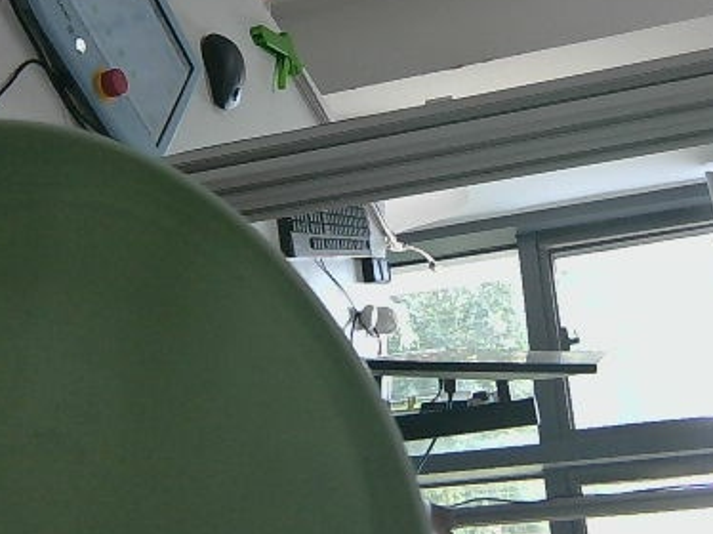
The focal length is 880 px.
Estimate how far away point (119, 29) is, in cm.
96.4
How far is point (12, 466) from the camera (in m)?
0.204
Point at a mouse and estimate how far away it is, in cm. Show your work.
Pixel: (224, 58)
Edge pixels: (217, 34), (233, 105)
Apparent size = sqrt((233 - 217)^2 + (105 - 34)^2) = 73 px
Physical size: about 10.0 cm
Depth = focal length * physical size / apparent size = 880 * 10.0 / 73 = 120.5 cm
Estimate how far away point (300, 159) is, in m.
0.566
